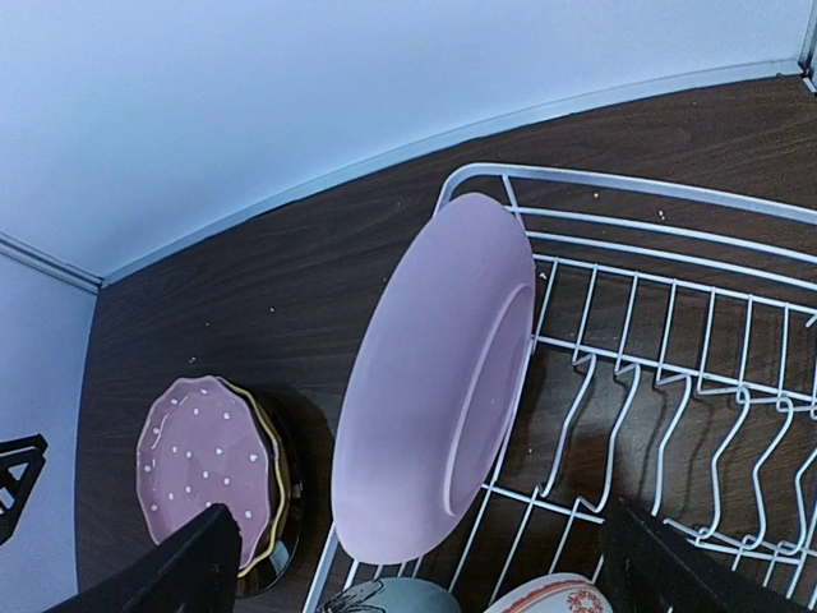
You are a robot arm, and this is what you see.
What is the Euclidean distance from the gripper fingertips to the pink plate located at x=429, y=405? 0.055 m
